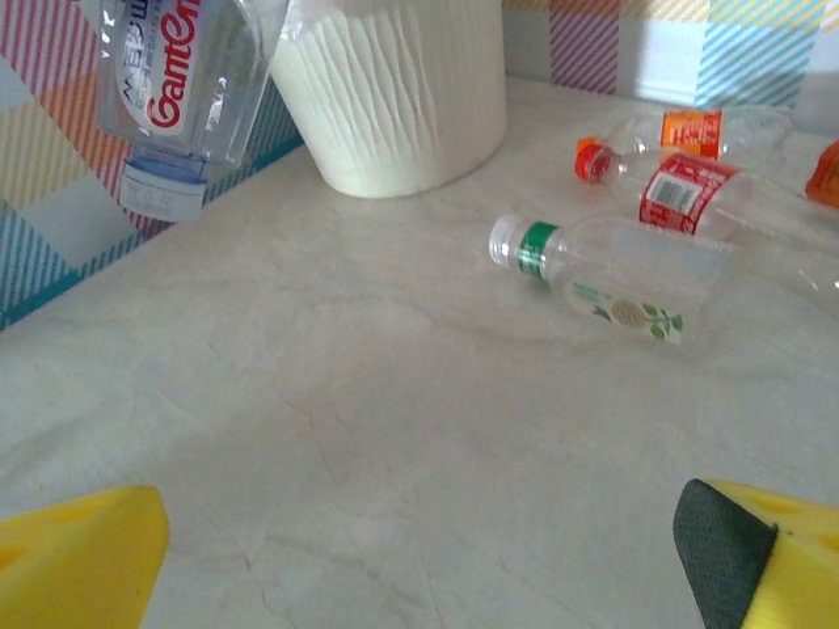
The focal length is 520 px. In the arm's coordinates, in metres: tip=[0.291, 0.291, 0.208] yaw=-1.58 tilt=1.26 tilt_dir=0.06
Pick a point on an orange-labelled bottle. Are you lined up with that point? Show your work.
Orange-labelled bottle: at (695, 129)
Spot straight below the gripper: below the image
Offset right in the image ≈ 0.193 m
Offset up in the image ≈ 0.344 m
Image right, in the arm's axes = (cos(yaw), sin(yaw)) = (cos(-1.58), sin(-1.58)) = (-0.009, -1.000)
Image up, in the arm's axes = (-sin(yaw), cos(yaw)) = (1.000, -0.009)
Move = offset right · image right + offset up · image up = 0.193 · (-0.009, -1.000) + 0.344 · (1.000, -0.009) = (0.342, -0.196) m
New position = tip + move = (0.291, 0.291) + (0.342, -0.196) = (0.633, 0.095) m
Length of the move = √(0.342² + (-0.196)²) = 0.394 m
Lined up (within 0.02 m)? 0.394 ≥ 0.02, so no
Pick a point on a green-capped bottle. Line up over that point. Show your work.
Green-capped bottle: at (597, 275)
Spot straight below the gripper: below the image
Offset right in the image ≈ 0.085 m
Offset up in the image ≈ 0.209 m
Image right, in the arm's axes = (cos(yaw), sin(yaw)) = (cos(-1.58), sin(-1.58)) = (-0.009, -1.000)
Image up, in the arm's axes = (-sin(yaw), cos(yaw)) = (1.000, -0.009)
Move = offset right · image right + offset up · image up = 0.085 · (-0.009, -1.000) + 0.209 · (1.000, -0.009) = (0.208, -0.087) m
New position = tip + move = (0.291, 0.291) + (0.208, -0.087) = (0.499, 0.204) m
Length of the move = √(0.208² + (-0.087)²) = 0.225 m
Already lined up (within 0.02 m)? 0.225 ≥ 0.02, so no
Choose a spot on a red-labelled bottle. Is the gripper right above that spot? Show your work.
Red-labelled bottle: at (688, 194)
Spot straight below the gripper: below the image
Offset right in the image ≈ 0.158 m
Offset up in the image ≈ 0.261 m
Image right, in the arm's axes = (cos(yaw), sin(yaw)) = (cos(-1.58), sin(-1.58)) = (-0.009, -1.000)
Image up, in the arm's axes = (-sin(yaw), cos(yaw)) = (1.000, -0.009)
Move = offset right · image right + offset up · image up = 0.158 · (-0.009, -1.000) + 0.261 · (1.000, -0.009) = (0.260, -0.160) m
New position = tip + move = (0.291, 0.291) + (0.260, -0.160) = (0.551, 0.131) m
Length of the move = √(0.260² + (-0.160)²) = 0.305 m
Lined up (within 0.02 m)? 0.305 ≥ 0.02, so no
